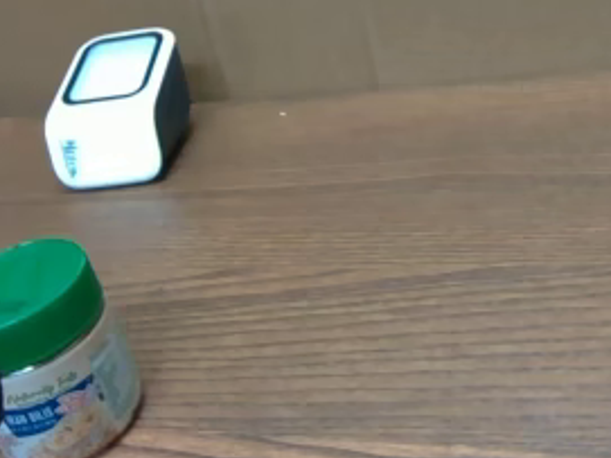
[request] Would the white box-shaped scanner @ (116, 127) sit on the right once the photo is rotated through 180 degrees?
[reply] yes
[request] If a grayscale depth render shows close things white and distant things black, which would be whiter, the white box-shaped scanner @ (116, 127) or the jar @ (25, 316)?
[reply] the jar
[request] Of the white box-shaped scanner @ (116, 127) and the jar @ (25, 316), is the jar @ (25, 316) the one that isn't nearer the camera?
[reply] no
